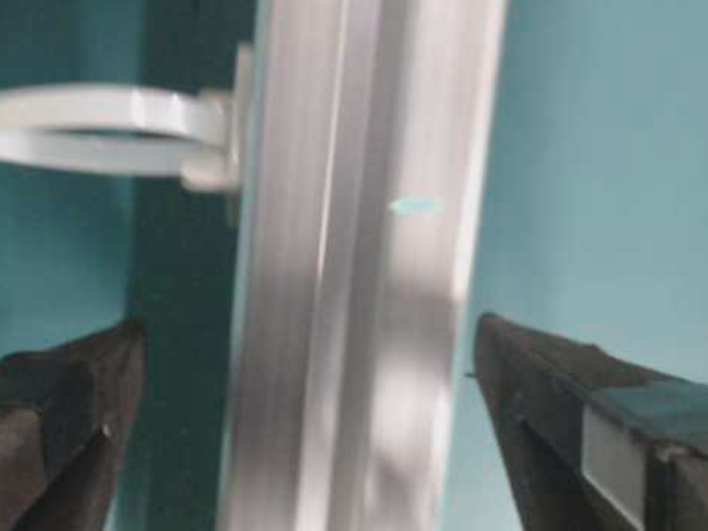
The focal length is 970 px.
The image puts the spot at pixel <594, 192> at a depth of 0.184 m.
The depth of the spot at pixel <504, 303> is 0.185 m.
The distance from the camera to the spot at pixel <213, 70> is 0.175 m.
